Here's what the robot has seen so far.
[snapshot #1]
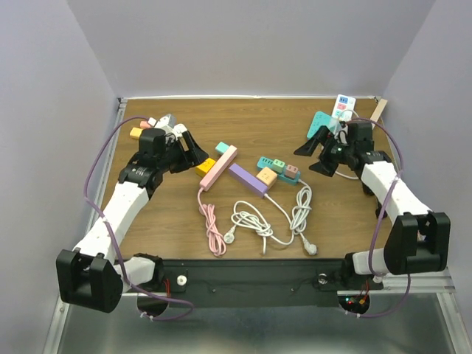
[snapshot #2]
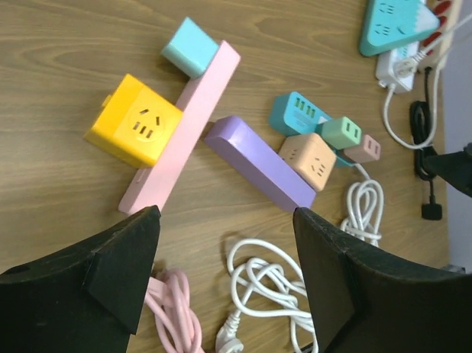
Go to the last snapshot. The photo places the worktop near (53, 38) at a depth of 0.269 m.
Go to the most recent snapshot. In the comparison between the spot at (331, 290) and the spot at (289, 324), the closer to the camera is the spot at (331, 290).
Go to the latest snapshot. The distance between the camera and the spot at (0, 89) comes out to 0.249 m.
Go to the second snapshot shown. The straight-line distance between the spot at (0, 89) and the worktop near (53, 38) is 0.064 m.
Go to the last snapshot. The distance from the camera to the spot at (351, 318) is 0.077 m.
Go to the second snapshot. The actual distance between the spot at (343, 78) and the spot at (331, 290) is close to 0.471 m.
